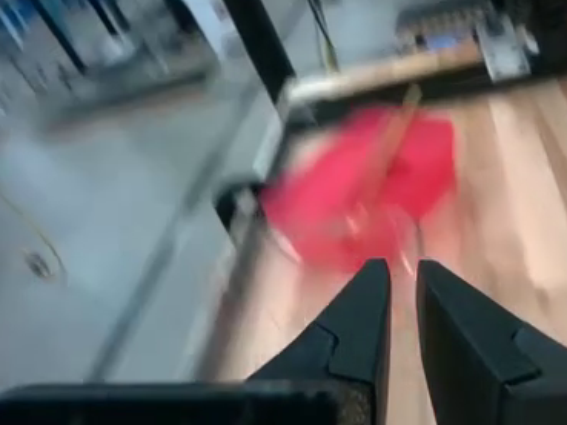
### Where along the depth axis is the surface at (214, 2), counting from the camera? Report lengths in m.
about 3.510m

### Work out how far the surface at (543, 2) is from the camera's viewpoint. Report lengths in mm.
about 517mm

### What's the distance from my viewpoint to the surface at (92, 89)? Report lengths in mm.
about 4364mm

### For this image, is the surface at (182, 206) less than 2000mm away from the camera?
no

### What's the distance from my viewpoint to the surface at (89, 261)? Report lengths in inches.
about 95.2in

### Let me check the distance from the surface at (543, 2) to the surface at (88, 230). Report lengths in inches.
about 97.8in

